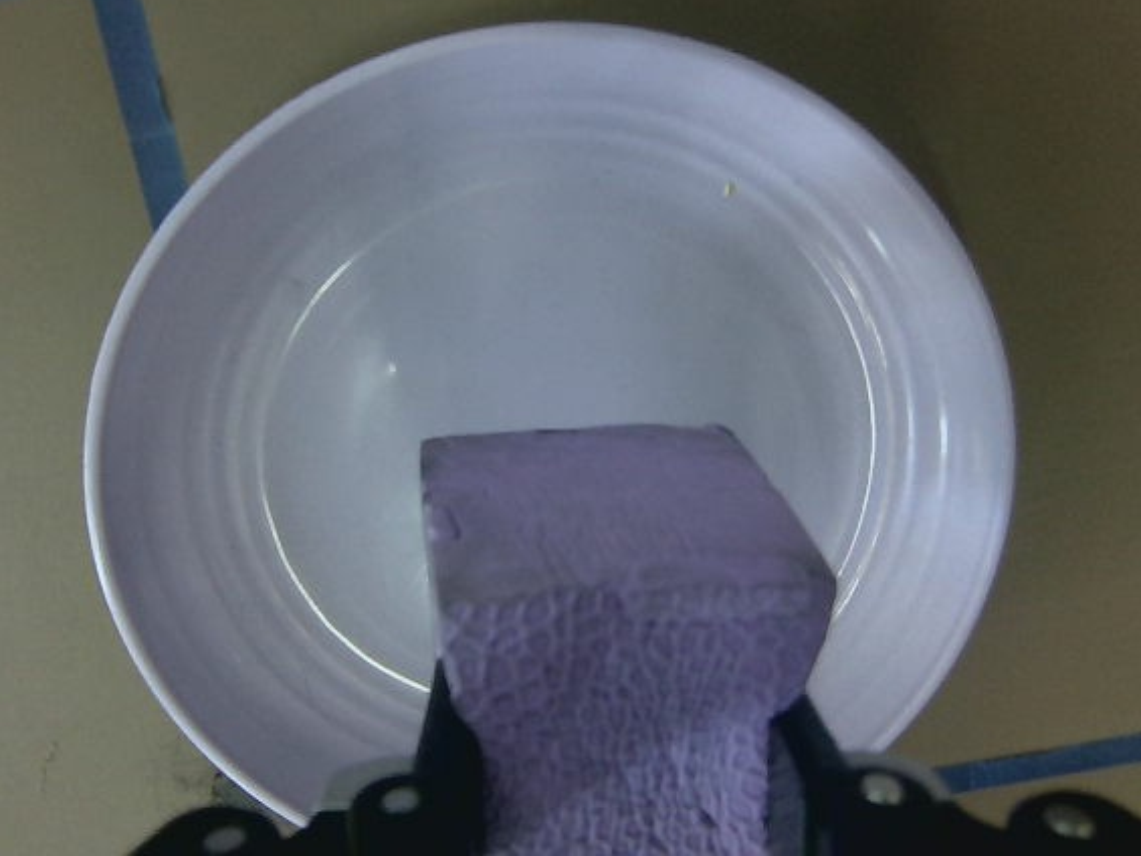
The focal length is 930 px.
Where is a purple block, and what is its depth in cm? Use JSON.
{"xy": [637, 592], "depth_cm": 12.3}
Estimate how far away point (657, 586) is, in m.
0.123
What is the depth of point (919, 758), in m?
0.254
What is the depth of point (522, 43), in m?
0.175
